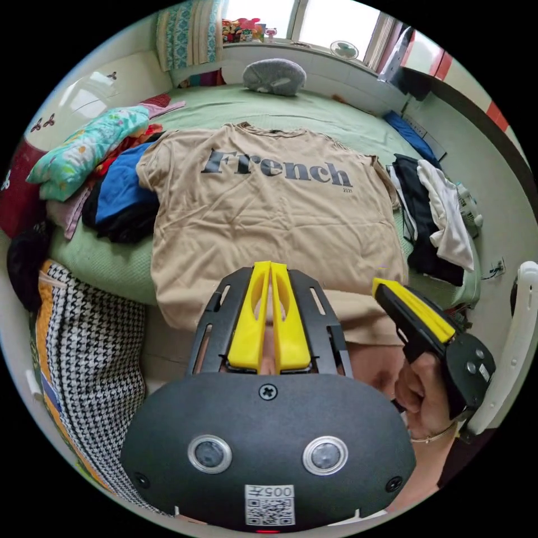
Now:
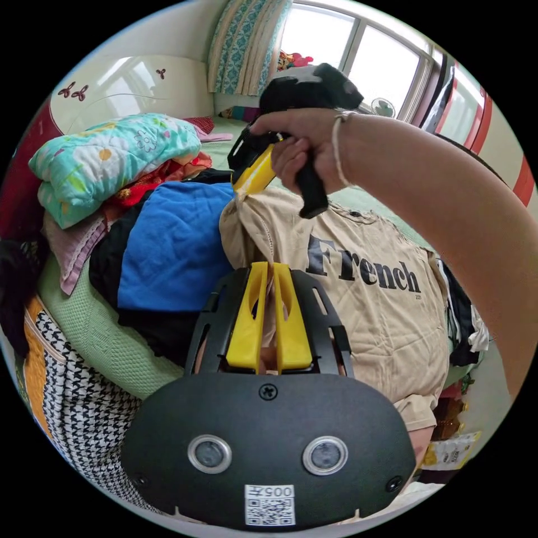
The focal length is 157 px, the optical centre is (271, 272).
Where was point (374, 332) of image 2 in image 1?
[268, 209]
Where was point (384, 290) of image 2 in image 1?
[291, 180]
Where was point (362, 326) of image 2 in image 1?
[254, 205]
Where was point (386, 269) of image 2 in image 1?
[301, 166]
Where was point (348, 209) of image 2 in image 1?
[269, 129]
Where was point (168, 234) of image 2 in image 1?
[121, 177]
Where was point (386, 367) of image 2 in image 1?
[283, 241]
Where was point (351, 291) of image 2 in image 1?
[247, 181]
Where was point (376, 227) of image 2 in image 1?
[301, 138]
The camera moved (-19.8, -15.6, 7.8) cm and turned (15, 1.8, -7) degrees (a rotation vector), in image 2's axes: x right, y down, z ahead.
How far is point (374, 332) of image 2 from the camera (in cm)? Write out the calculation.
In image 1: (268, 209)
Lens distortion: too large to triangulate
Depth by eye ≈ 24.6 cm
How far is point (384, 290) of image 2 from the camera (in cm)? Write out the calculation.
In image 1: (291, 180)
Lens distortion: too large to triangulate
Depth by eye ≈ 30.0 cm
